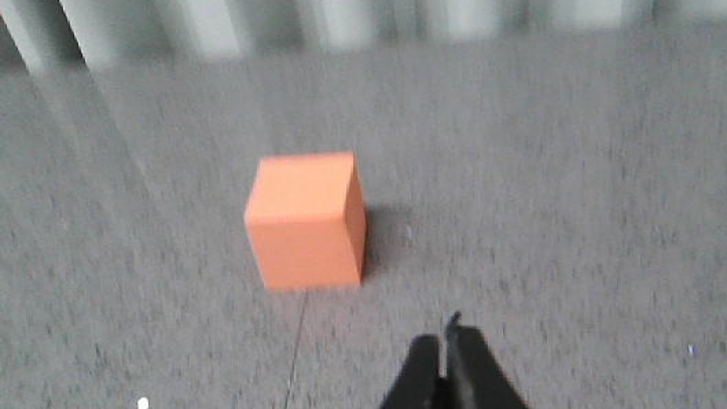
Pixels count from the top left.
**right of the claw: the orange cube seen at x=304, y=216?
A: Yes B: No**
B

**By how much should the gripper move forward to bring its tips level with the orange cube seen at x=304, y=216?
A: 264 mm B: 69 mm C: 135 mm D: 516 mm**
A

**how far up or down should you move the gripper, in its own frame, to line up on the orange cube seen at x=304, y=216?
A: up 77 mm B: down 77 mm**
B

